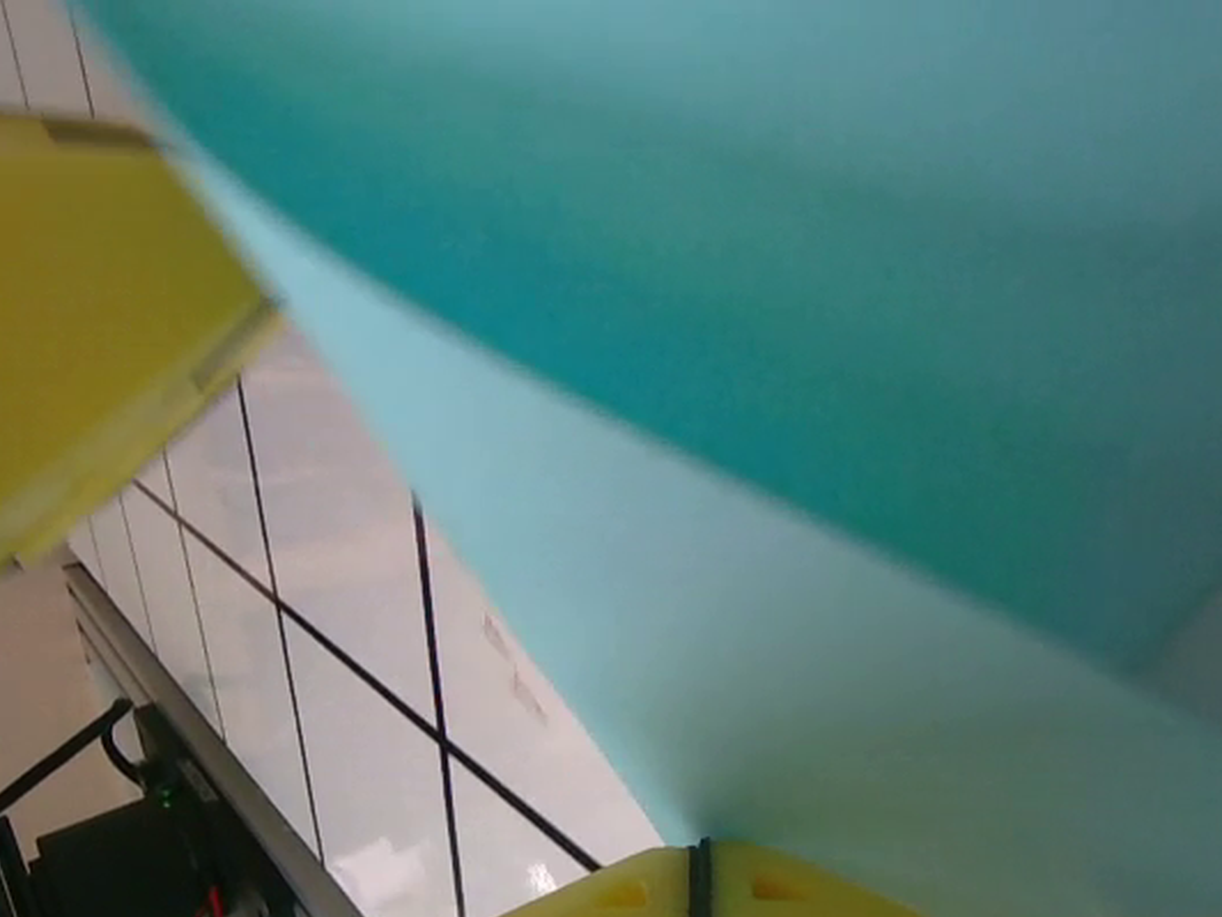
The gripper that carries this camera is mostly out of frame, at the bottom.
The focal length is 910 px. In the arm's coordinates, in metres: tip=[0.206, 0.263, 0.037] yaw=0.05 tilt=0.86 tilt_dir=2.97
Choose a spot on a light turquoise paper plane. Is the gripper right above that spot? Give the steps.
Light turquoise paper plane: at (883, 311)
Going straight down, the gripper lands at: (808, 833)
Error right in the image ≈ 0.007 m
Error up in the image ≈ 0.058 m
Image right, in the arm's axes = (cos(yaw), sin(yaw)) = (cos(0.05), sin(0.05)) = (0.999, 0.050)
Image up, in the arm's axes = (-sin(yaw), cos(yaw)) = (-0.050, 0.999)
Move = error right * image right + error up * image up = 0.007 * (0.999, 0.050) + 0.058 * (-0.050, 0.999) = (0.004, 0.058) m
Target = tip + move = (0.206, 0.263) + (0.004, 0.058) = (0.210, 0.321) m
Length of the move = sqrt(0.004^2 + 0.058^2) = 0.058 m
Lined up (within 0.02 m)? 0.058 >= 0.02, so no
